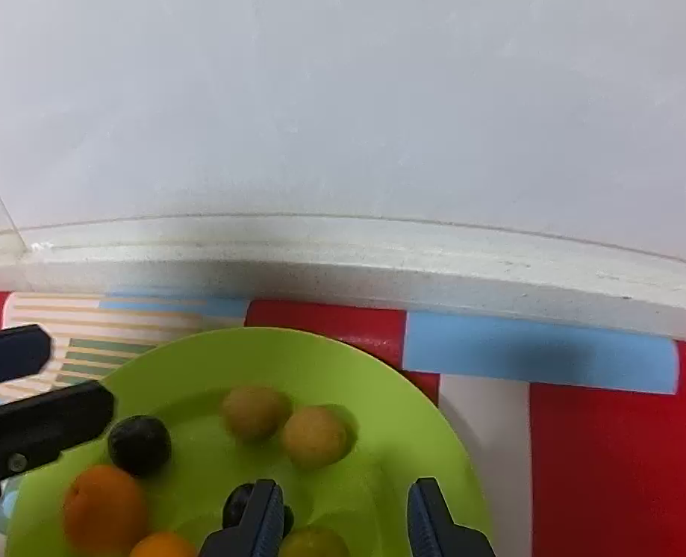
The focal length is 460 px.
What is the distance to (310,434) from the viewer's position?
0.18m

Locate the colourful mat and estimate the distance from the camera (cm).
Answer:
[674, 488], 16.3 cm

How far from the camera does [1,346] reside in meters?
0.12

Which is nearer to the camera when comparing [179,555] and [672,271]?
[179,555]

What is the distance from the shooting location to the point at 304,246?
0.24 m

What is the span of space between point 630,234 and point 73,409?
247 millimetres

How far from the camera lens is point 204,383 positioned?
0.22 m

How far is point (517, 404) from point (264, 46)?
0.661 ft

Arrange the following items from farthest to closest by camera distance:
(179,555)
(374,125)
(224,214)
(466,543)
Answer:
(224,214), (374,125), (179,555), (466,543)

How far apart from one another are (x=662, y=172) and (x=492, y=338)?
12.3 cm

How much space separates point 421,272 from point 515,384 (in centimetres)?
7.4

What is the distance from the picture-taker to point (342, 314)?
242 mm

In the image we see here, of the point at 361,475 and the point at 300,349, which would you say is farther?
the point at 300,349

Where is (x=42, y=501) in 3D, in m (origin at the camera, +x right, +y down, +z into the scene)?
(-0.147, 0.099, 0.167)

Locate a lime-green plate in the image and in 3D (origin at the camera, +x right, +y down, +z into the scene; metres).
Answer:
(413, 422), at (0.030, 0.061, 0.188)

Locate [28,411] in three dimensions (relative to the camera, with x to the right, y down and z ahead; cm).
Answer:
(-8.4, 3.1, 9.7)

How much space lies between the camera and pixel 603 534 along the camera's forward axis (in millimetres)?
156

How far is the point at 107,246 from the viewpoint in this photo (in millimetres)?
265

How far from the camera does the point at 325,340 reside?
0.22 meters
